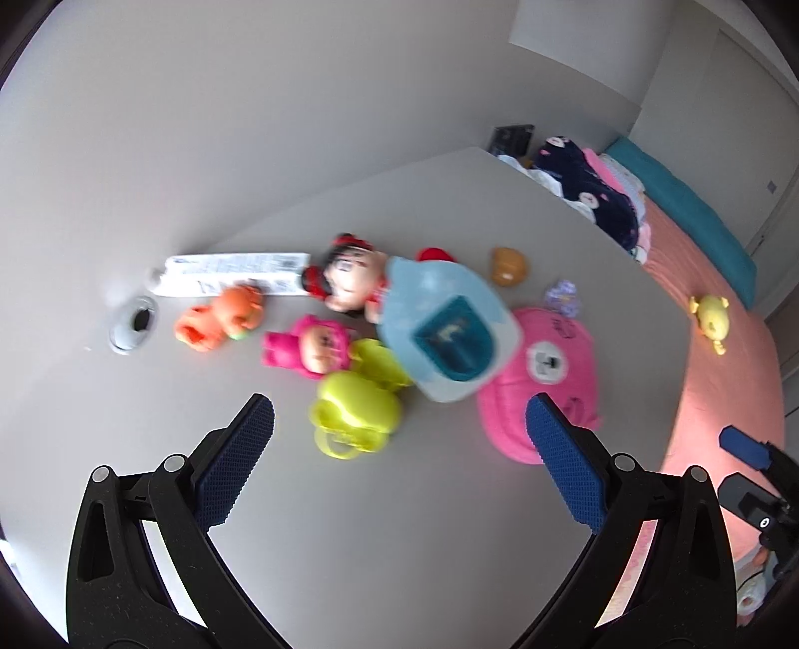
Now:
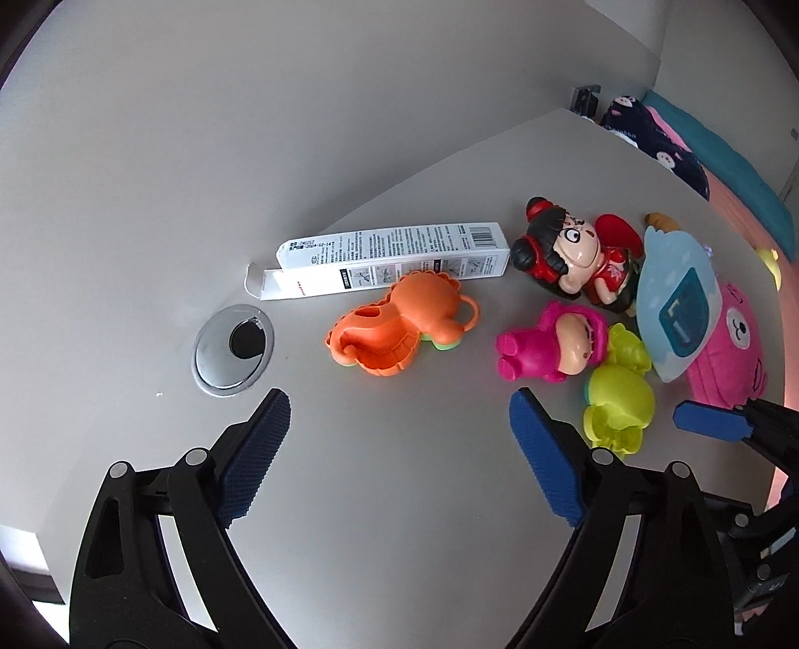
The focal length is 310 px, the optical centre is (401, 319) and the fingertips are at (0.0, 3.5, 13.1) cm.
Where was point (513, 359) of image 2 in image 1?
[270, 353]
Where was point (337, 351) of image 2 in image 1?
[178, 331]
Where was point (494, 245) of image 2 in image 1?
[292, 271]
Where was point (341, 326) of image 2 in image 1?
[183, 315]
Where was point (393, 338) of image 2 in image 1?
[209, 327]
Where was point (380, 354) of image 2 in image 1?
[201, 337]
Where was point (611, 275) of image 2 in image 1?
[380, 299]
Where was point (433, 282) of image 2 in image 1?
[239, 293]
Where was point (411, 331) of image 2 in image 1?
[218, 324]
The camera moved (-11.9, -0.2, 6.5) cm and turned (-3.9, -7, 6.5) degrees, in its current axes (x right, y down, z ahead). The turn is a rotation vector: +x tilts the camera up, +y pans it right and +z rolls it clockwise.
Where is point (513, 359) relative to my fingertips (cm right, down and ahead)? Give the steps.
In image 1: (270, 353)
Lens distortion: too large to triangulate
Depth ≈ 14.7 cm
Right of the camera ≈ 5.6 cm
Down from the camera ≈ 2.0 cm
Offset = (right, down, depth) − fingertips = (5.6, 2.0, 14.7) − (0.0, 3.5, 13.1) = (5.6, -1.5, 1.6) cm
Between the fingers? no
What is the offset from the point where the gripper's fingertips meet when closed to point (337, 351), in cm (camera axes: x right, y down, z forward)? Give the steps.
In image 1: (178, 331)
Lens distortion: too large to triangulate
Depth ≈ 16.1 cm
Right of the camera = (x − centre x) × depth / focal length = (337 − 401) × 16.1 / 310 = -3.3 cm
Down from the camera = (y − centre y) × depth / focal length = (351 − 319) × 16.1 / 310 = 1.7 cm
Offset = (right, down, depth) − fingertips = (-3.3, 1.7, 16.1) − (0.0, 3.5, 13.1) = (-3.3, -1.8, 3.0) cm
Between the fingers? no
